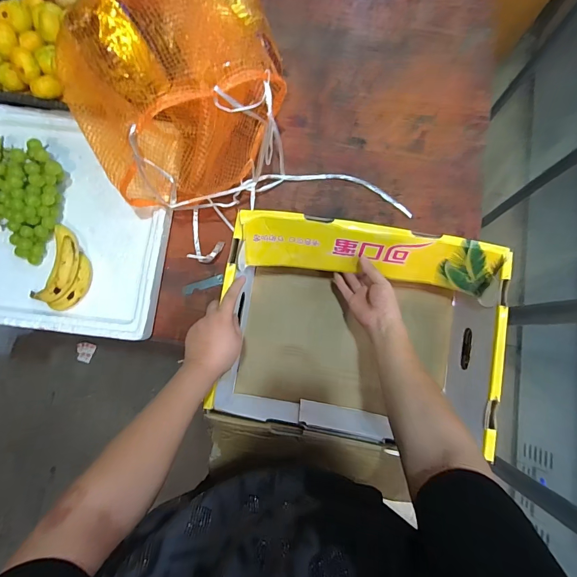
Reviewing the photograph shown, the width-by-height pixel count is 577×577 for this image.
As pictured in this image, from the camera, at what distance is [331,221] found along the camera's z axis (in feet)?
1.886

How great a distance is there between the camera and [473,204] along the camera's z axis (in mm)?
739

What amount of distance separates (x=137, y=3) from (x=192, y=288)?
0.472 metres

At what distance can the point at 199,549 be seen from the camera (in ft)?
0.881

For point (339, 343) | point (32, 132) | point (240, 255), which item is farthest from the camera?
point (32, 132)

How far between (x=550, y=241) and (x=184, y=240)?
3.945 feet

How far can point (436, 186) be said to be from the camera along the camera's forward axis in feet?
2.396

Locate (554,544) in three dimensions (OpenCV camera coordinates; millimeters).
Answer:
(790, 762, 1048)

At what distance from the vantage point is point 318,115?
0.784 metres

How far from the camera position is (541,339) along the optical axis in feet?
3.969

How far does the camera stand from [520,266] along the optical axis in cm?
133.2

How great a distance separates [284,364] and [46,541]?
457 millimetres

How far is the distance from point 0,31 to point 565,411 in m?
1.727

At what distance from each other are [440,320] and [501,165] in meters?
0.840

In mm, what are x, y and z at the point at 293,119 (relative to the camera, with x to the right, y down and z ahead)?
(12, -375, 784)

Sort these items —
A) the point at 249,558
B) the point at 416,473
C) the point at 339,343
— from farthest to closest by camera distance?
the point at 339,343 > the point at 416,473 > the point at 249,558

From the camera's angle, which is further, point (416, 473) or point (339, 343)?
point (339, 343)

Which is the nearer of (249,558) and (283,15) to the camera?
(249,558)

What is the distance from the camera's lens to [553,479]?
1119 mm

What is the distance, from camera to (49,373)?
1631mm

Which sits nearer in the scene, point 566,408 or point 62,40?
point 62,40

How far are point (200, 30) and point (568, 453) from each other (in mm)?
1437

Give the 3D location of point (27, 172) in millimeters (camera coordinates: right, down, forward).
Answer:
(-496, -220, 673)
